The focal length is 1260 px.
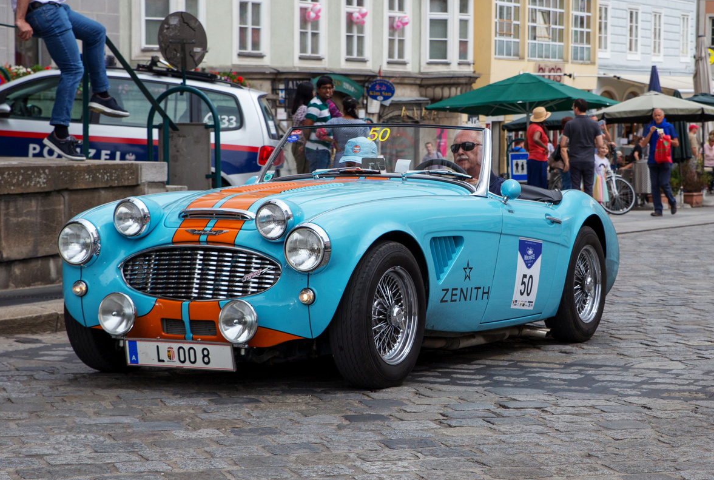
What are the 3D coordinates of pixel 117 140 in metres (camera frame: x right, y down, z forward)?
(-2.60, -1.08, 13.80)

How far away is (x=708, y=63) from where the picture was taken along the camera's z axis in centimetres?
3427

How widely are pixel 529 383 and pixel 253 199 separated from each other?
1.77 metres

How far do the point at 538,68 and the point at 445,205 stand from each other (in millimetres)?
35105

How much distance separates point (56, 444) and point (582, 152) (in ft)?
51.3

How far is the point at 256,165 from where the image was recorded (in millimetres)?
14825

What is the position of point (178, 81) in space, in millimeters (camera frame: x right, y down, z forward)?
(-2044, -1811, 14515)

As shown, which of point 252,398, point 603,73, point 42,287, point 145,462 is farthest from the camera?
point 603,73

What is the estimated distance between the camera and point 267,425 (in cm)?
563

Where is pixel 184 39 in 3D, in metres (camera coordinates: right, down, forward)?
(-1.79, -2.08, 13.19)

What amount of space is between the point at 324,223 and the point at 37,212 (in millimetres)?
4430

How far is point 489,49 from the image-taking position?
38376 millimetres

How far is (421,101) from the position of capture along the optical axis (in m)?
36.3

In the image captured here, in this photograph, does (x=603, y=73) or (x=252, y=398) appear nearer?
(x=252, y=398)

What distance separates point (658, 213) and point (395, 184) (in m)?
16.3

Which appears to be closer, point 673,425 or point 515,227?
point 673,425

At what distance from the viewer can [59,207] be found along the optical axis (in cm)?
1001

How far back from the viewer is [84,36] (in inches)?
411

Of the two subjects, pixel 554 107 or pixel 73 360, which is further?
pixel 554 107

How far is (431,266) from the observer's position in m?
6.61

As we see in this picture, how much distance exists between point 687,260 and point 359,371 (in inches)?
348

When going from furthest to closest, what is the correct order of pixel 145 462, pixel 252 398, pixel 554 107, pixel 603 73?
pixel 603 73, pixel 554 107, pixel 252 398, pixel 145 462

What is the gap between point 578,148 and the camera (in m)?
20.0
